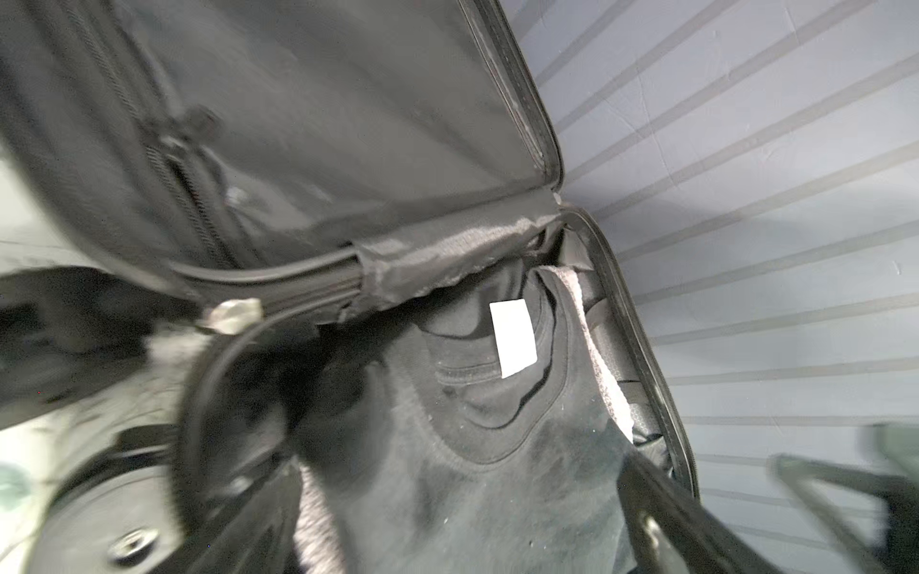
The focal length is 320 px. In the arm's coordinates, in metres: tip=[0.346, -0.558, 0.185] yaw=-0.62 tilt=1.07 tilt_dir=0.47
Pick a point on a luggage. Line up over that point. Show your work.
Luggage: at (301, 164)
Spot straight below the gripper: (347, 464)
Gap right in the image ≈ -0.048 m
Gap up in the image ≈ 0.128 m
Image right, in the arm's axes = (cos(yaw), sin(yaw)) = (cos(-0.62), sin(-0.62)) = (0.814, -0.581)
Image up, in the arm's axes = (-sin(yaw), cos(yaw)) = (0.581, 0.814)
Move = gap right × image right + gap up × image up = -0.048 × (0.814, -0.581) + 0.128 × (0.581, 0.814) = (0.035, 0.132) m
New position = tip + move = (0.346, -0.558) + (0.035, 0.132) = (0.381, -0.426) m
Distance to move = √(0.035² + 0.132²) = 0.137 m
Lined up already (within 0.02 m)? 0.137 ≥ 0.02, so no
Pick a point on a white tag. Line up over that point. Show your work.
White tag: at (515, 339)
Spot straight below the gripper: (347, 464)
Gap right in the image ≈ 0.104 m
Gap up in the image ≈ 0.069 m
Image right, in the arm's axes = (cos(yaw), sin(yaw)) = (cos(-0.62), sin(-0.62)) = (0.814, -0.581)
Image up, in the arm's axes = (-sin(yaw), cos(yaw)) = (0.581, 0.814)
Move = gap right × image right + gap up × image up = 0.104 × (0.814, -0.581) + 0.069 × (0.581, 0.814) = (0.125, -0.004) m
New position = tip + move = (0.346, -0.558) + (0.125, -0.004) = (0.471, -0.562) m
Distance to move = √(0.125² + (-0.004)²) = 0.125 m
Lined up already (within 0.02 m)? 0.125 ≥ 0.02, so no
